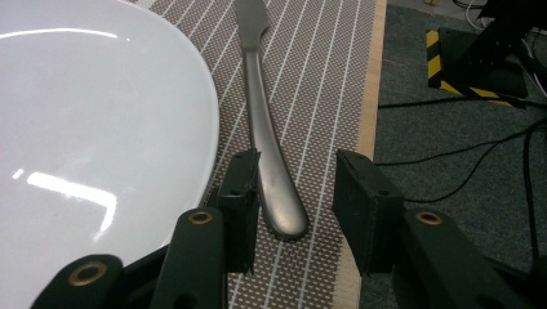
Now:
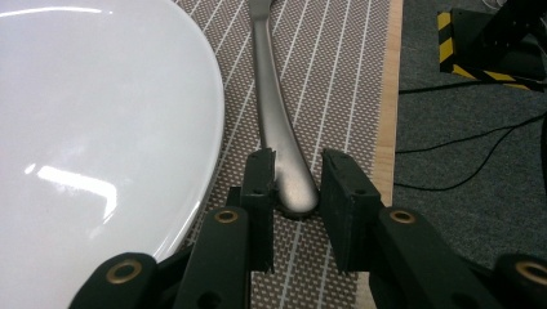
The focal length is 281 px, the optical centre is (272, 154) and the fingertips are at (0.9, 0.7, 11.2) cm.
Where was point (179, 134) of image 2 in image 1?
[178, 146]
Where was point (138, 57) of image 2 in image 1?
[140, 75]
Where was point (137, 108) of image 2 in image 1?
[138, 121]
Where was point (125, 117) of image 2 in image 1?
[127, 129]
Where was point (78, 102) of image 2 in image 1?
[84, 115]
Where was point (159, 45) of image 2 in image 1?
[160, 65]
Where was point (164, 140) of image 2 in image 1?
[163, 151]
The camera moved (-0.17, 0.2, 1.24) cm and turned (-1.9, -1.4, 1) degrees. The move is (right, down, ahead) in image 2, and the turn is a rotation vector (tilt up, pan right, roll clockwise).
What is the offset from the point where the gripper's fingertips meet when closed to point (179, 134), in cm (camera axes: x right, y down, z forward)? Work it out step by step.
In image 1: (178, 146)
Lens distortion: small
Without the rotation = (178, 146) rotated by (1.9, 1.4, -1) degrees = (185, 138)
Shift in x = 185 − 179 = 6 px, too small to triangulate
Depth by eye ≈ 11.7 cm
Right of the camera = (x − centre x) × depth ÷ focal length = (179 − 272) × 11.7 ÷ 281 = -3.9 cm
Down from the camera = (y − centre y) × depth ÷ focal length = (134 − 154) × 11.7 ÷ 281 = -0.8 cm
Offset = (right, down, depth) − fingertips = (-3.9, -0.8, 11.7) − (0.9, 0.7, 11.2) = (-4.8, -1.5, 0.5) cm
Between the fingers? maybe
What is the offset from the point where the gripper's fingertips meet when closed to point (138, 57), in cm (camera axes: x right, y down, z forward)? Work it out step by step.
In image 1: (140, 75)
Lens distortion: small
Without the rotation = (140, 75) rotated by (1.9, 1.4, -1) degrees = (146, 68)
Shift in y = 68 − 57 = 11 px
Pixels from centre = 68 − 154 = -86 px
Depth = (focal length × move down − pixels from centre × move ahead) ÷ shift = (281 × 0.2 − (-86) × 1.24) ÷ 11 = (56.2 − (-106.64)) ÷ 11 = 162.84 ÷ 11 = 14.8 cm
Right of the camera = (x − centre x) × depth ÷ focal length = (138 − 272) × 14.8 ÷ 281 = -7.1 cm
Down from the camera = (y − centre y) × depth ÷ focal length = (57 − 154) × 14.8 ÷ 281 = -5.1 cm
Offset = (right, down, depth) − fingertips = (-7.1, -5.1, 14.8) − (0.9, 0.7, 11.2) = (-8.0, -5.8, 3.6) cm
Between the fingers? no
